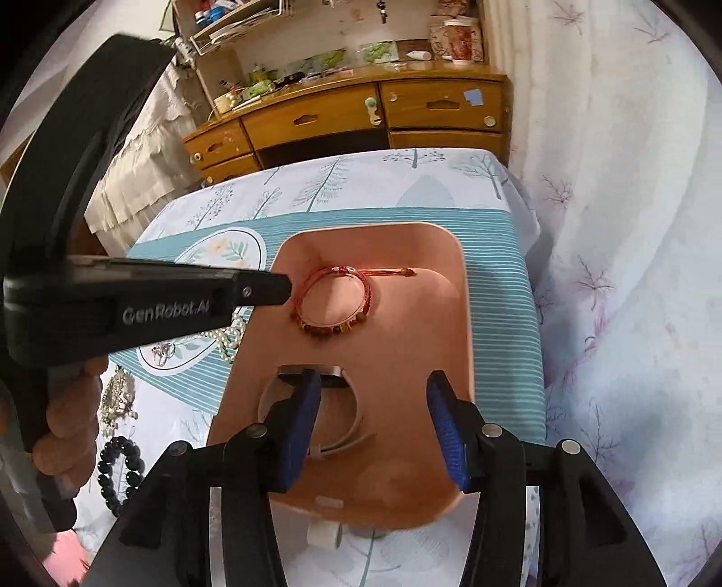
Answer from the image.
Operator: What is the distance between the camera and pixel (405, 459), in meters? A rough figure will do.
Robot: Approx. 0.14 m
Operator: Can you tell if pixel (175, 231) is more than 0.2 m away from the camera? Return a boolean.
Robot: True
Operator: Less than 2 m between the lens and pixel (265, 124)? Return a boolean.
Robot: True
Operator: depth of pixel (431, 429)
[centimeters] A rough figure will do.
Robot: Approx. 15 cm
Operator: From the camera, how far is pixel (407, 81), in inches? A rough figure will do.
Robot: Approx. 22 in
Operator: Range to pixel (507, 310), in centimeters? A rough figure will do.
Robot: Approx. 18 cm
